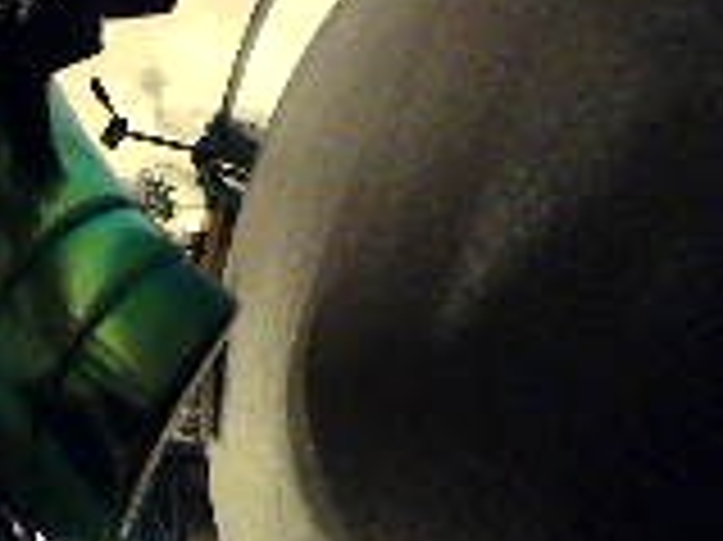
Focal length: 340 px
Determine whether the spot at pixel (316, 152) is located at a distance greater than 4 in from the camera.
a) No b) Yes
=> b
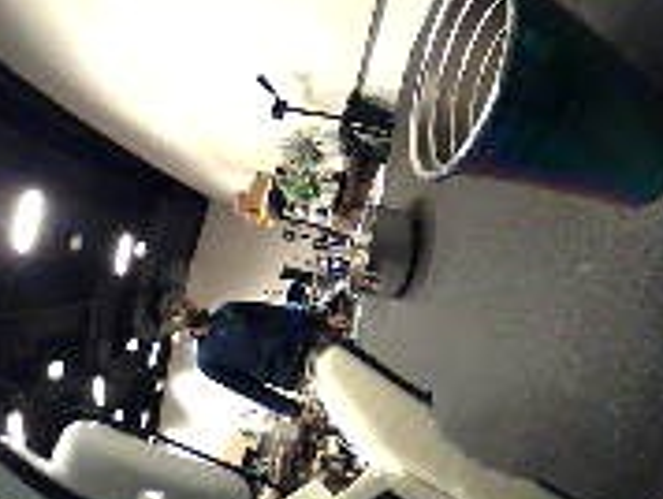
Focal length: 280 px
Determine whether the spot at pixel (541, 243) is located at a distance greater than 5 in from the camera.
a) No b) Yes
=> b
